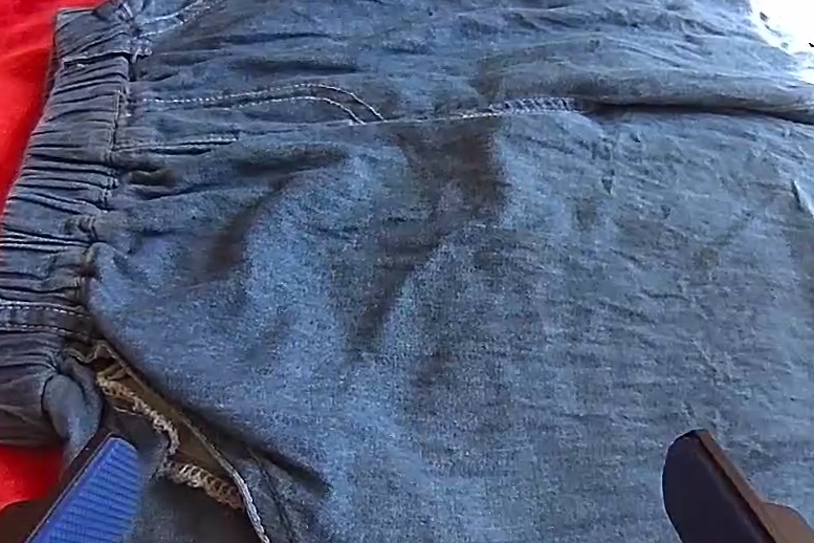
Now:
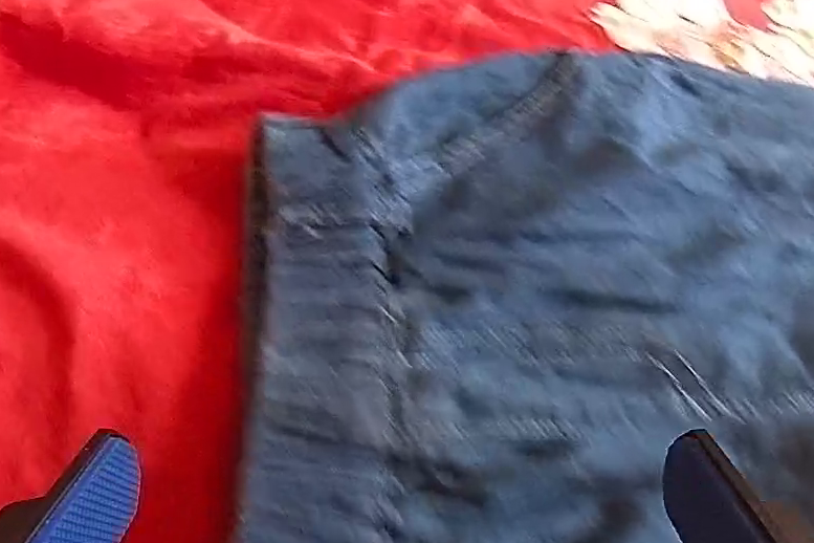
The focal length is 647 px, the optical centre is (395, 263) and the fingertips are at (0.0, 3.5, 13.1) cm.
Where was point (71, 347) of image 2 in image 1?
out of view
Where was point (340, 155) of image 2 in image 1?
[103, 20]
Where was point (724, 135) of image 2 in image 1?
out of view
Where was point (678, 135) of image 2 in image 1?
out of view
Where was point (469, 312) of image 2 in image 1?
[179, 85]
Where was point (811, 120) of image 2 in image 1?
out of view
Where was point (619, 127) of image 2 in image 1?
out of view
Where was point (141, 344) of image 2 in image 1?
out of view
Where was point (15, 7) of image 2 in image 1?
out of view
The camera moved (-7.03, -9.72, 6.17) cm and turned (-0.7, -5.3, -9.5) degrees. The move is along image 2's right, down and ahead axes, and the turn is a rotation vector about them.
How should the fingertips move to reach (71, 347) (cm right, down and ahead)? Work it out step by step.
Same point in image 1: out of view, so can't triangulate
Depth ≈ 16.6 cm
Right of the camera ≈ -9.2 cm
Down from the camera ≈ 2.4 cm
From the fingertips = (right, down, depth) − fingertips = (-9.2, 2.4, 16.6) − (0.0, 3.5, 13.1) = (-9.2, -1.1, 3.5) cm
Would closing now pinch that exact spot? no
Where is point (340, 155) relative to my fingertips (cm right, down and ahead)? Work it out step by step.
Same point in image 1: (103, 20)
Lens distortion: too large to triangulate
Depth ≈ 20.4 cm
Right of the camera = (x − centre x) × depth ÷ focal length = (340 − 395) × 20.4 ÷ 647 = -1.7 cm
Down from the camera = (y − centre y) × depth ÷ focal length = (155 − 263) × 20.4 ÷ 647 = -3.4 cm
From the fingertips = (right, down, depth) − fingertips = (-1.7, -3.4, 20.4) − (0.0, 3.5, 13.1) = (-1.7, -6.9, 7.3) cm
Would closing now pinch that exact spot? no
